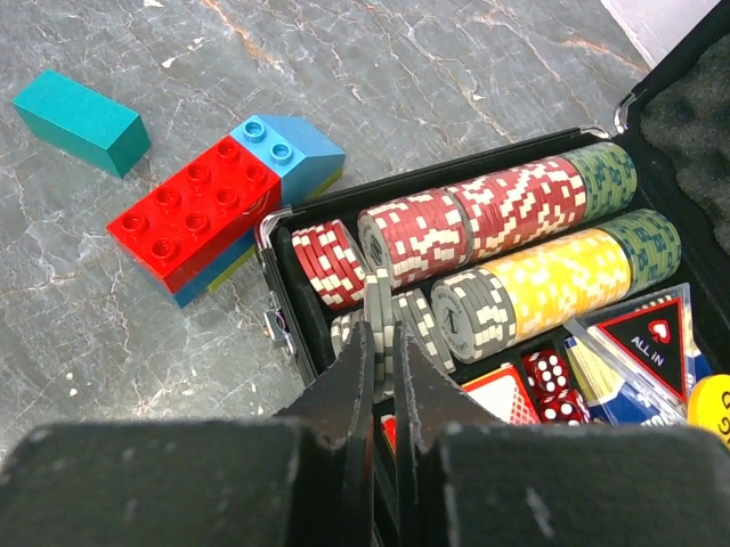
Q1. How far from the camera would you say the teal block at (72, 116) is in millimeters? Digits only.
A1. 227

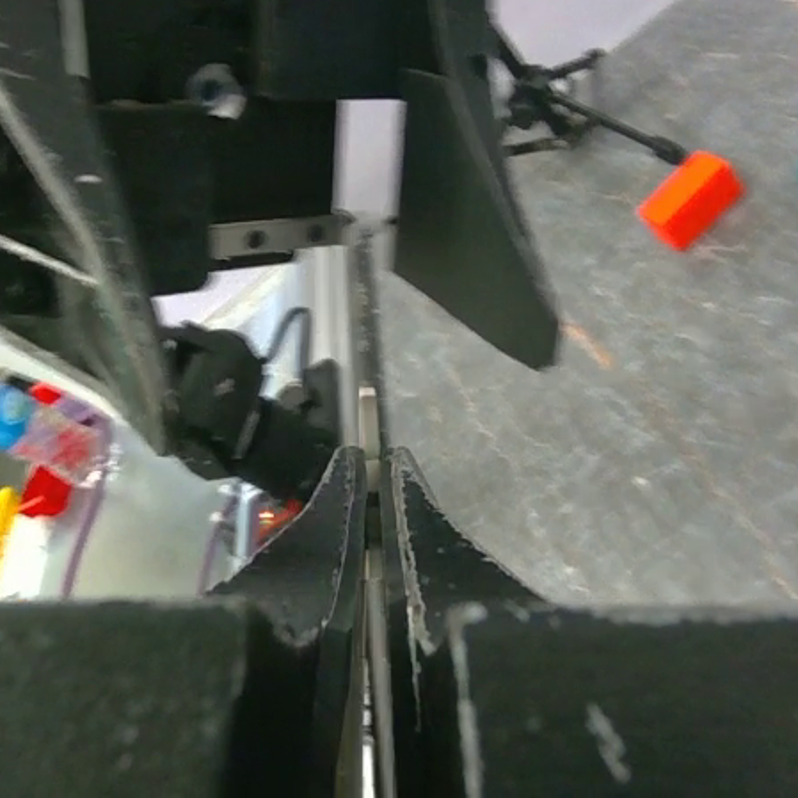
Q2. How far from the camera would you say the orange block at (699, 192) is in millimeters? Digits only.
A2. 438

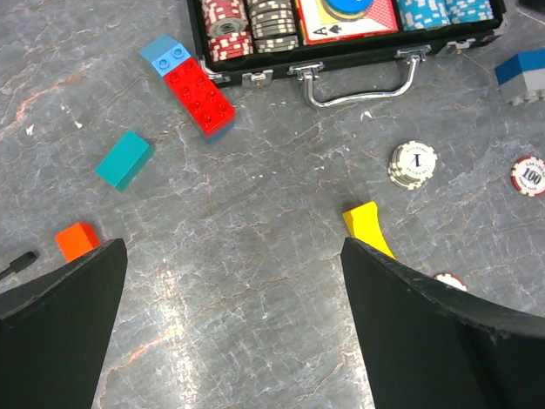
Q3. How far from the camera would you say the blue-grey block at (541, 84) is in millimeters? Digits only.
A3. 352

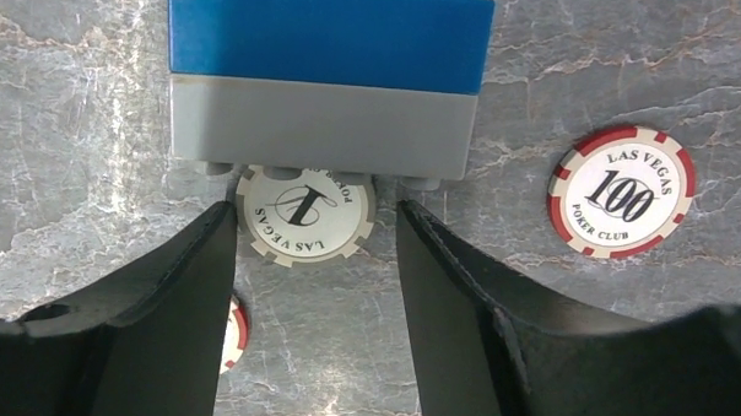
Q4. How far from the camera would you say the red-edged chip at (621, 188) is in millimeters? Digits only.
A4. 148

